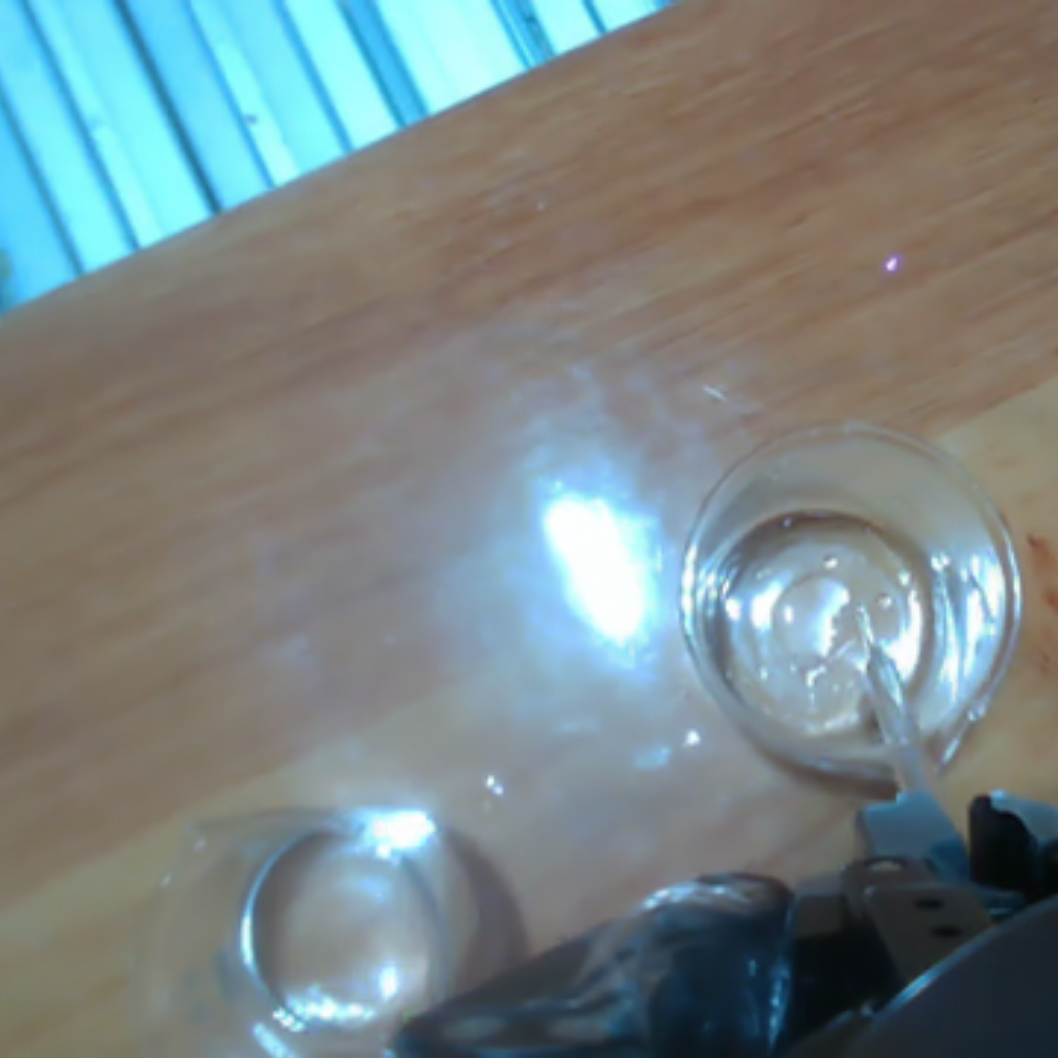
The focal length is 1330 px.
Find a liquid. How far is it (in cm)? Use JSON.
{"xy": [815, 571], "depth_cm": 40.9}
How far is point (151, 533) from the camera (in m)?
0.407
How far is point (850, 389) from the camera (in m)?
0.418
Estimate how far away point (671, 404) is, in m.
0.416
